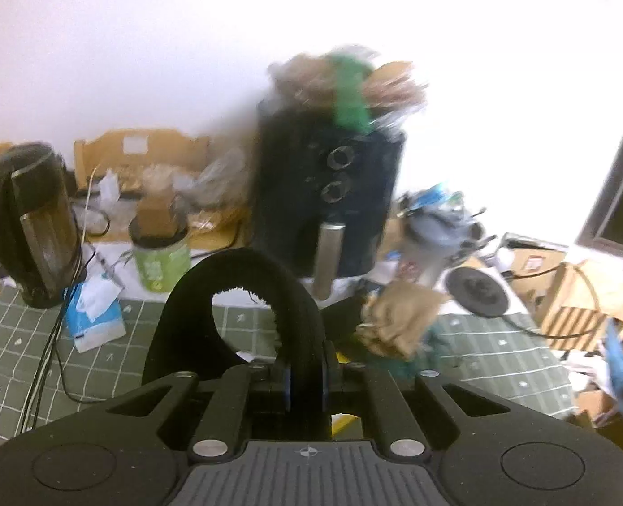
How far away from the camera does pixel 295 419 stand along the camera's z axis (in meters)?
0.099

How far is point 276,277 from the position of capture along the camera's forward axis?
12.7 centimetres

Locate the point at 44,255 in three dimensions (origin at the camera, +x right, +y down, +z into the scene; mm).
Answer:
(-419, -4, 401)

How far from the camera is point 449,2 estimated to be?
1.912 feet

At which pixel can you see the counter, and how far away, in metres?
[87, 354], 0.383 metres

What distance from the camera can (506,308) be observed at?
1.920ft

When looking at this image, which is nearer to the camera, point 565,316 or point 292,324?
point 292,324

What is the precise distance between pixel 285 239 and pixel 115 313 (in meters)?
0.283

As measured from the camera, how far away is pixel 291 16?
2.009ft

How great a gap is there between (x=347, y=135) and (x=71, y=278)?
0.494 m

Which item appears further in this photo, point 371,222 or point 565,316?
point 565,316

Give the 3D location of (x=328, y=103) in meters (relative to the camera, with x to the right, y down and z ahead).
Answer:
(0.021, -0.179, 0.372)

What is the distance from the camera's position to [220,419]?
0.210ft

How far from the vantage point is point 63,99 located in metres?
0.649

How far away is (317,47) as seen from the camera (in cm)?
66.0

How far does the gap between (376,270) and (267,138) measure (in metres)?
0.323

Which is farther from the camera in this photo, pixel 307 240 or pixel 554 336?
pixel 554 336

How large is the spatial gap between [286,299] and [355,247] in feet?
1.419
